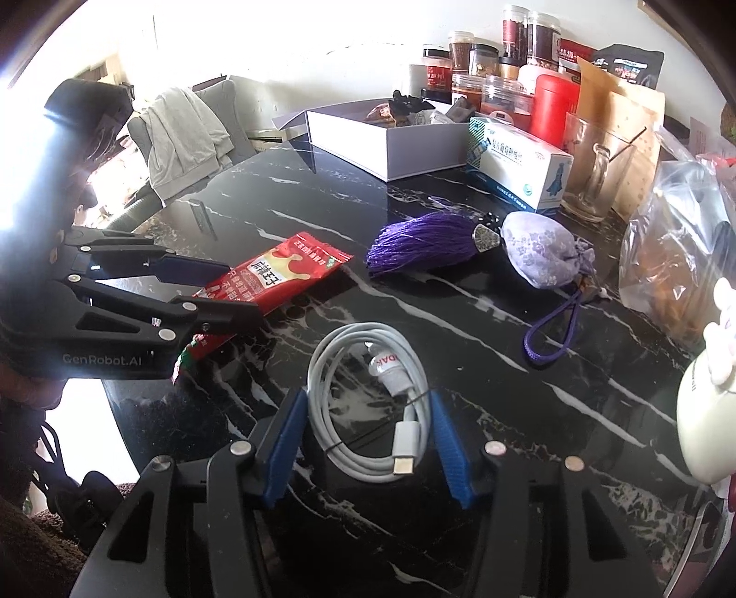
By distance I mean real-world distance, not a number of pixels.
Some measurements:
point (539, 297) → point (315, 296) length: 5.9 inches
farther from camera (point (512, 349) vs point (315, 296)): Point (315, 296)
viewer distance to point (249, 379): 5.5 inches
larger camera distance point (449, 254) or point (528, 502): Point (449, 254)
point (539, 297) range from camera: 6.5 inches
